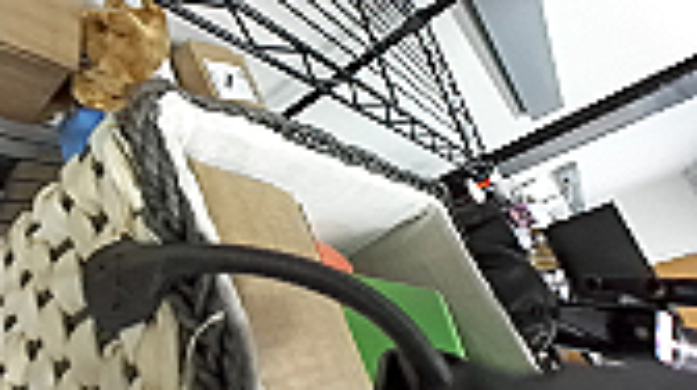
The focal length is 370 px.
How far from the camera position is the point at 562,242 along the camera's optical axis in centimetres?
189.7

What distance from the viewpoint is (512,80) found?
104.8cm

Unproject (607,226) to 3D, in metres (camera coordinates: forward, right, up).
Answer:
(1.765, 1.262, -0.100)

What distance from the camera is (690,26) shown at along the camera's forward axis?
1068 mm

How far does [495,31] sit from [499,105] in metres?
0.508

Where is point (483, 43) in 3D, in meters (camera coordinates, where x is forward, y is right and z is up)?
(0.863, 0.326, 0.377)

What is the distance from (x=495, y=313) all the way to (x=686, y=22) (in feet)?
4.076

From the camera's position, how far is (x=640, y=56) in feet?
3.833

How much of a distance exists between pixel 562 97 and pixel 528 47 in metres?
0.434

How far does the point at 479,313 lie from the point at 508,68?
2.677 ft

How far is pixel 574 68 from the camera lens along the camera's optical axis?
113.5 cm

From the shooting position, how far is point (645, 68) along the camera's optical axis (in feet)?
4.120

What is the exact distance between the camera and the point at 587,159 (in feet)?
7.364

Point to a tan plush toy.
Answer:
[118, 47]

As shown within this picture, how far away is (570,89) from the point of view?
125.2 cm
